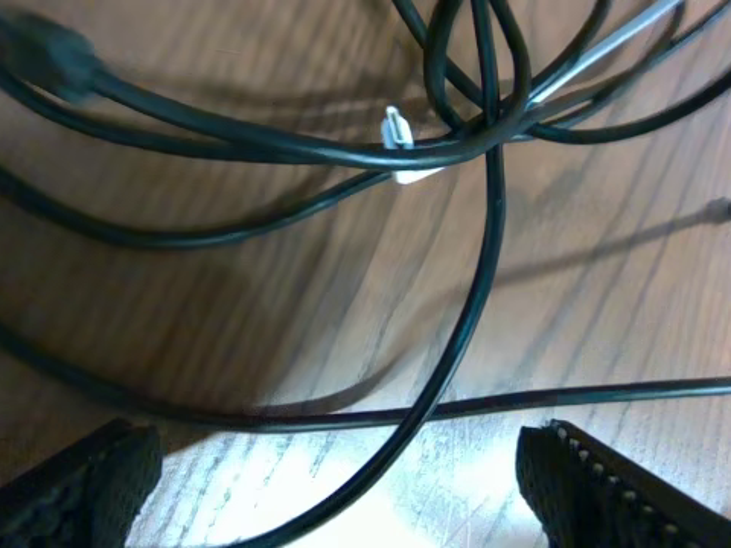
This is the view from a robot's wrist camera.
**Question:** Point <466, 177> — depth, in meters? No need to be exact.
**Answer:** Approx. 0.17 m.

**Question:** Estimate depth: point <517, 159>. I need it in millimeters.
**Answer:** Approx. 179 mm.

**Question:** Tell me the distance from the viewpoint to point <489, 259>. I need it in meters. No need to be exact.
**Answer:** Approx. 0.17 m.

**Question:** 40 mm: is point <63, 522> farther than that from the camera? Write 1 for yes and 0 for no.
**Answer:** 1

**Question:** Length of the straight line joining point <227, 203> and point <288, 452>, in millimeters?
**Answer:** Approx. 72 mm.

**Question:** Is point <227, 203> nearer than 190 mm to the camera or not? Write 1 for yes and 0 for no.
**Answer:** 1

